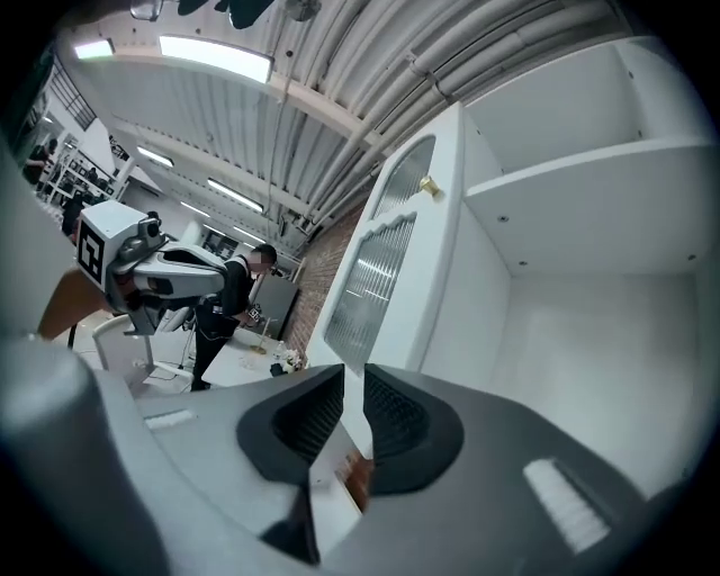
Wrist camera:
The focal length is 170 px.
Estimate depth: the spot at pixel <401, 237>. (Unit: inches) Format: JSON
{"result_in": 10.8}
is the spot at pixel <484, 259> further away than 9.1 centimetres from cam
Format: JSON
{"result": true}
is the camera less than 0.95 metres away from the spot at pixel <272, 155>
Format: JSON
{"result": false}
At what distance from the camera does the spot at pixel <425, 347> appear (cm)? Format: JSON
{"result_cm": 16.1}
